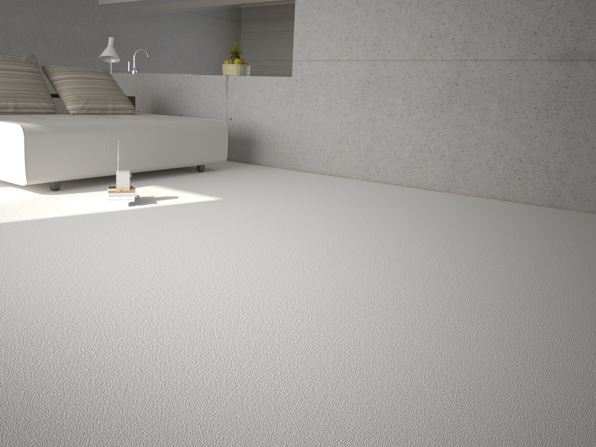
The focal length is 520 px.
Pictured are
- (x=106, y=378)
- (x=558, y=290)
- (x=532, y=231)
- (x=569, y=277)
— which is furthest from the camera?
(x=532, y=231)

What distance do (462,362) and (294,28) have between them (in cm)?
449

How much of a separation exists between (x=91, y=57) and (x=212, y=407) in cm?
810

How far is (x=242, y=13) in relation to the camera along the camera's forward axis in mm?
10753

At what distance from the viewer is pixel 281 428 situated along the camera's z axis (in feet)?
4.31

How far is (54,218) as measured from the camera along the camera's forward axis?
10.4 feet

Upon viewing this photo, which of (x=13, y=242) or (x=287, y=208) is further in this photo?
(x=287, y=208)

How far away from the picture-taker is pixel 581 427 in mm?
1375

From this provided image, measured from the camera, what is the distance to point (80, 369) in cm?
153

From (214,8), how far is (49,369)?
6.42m

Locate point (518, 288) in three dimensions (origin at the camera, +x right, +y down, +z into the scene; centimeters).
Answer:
(100, 29, 236)

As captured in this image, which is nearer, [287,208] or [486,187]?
[287,208]

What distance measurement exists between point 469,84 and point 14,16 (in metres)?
6.35

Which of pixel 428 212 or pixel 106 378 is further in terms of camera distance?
pixel 428 212

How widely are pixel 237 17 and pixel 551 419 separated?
35.1 feet

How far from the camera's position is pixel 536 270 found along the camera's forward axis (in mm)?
2622

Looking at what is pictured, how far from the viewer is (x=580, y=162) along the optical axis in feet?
13.4

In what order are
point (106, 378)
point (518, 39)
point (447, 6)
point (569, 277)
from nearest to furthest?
point (106, 378) → point (569, 277) → point (518, 39) → point (447, 6)

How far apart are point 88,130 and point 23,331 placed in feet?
8.66

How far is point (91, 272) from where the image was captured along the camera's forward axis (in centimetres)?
230

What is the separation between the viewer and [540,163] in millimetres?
4240

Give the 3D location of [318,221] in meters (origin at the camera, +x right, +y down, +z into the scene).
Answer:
(0.14, -0.01, 3.40)

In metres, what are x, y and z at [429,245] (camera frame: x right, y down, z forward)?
(0.75, 0.12, 2.97)
